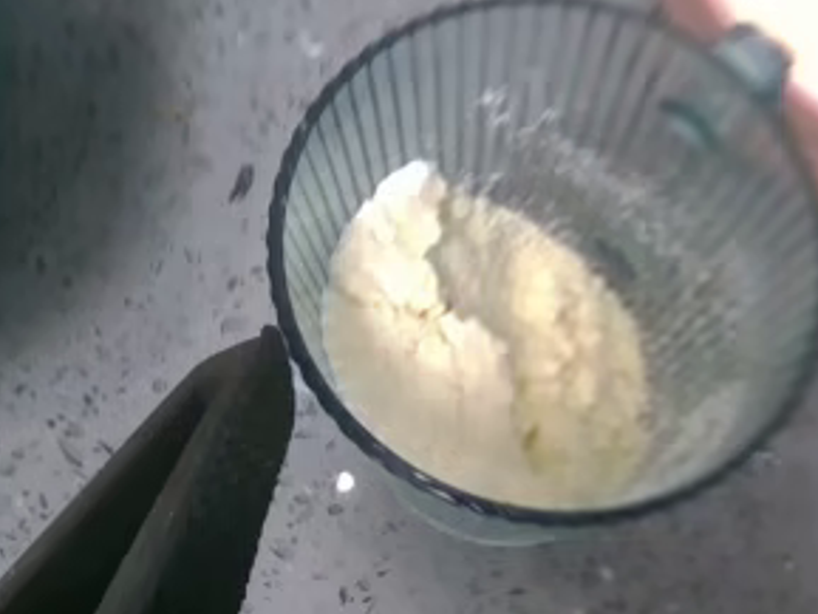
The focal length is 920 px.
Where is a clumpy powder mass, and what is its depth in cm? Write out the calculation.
Location: (482, 340)
Edges: (337, 253), (641, 455)
Span in pixels = √((641 − 337)² + (455 − 253)²) = 365 px
Real span ≈ 6.4 cm
Depth = focal length × real span ÷ span in pixels = 920 × 6.4 ÷ 365 = 16.1 cm
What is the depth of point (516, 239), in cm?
17.0
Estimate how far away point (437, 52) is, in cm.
14.9
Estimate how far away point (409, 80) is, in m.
0.150
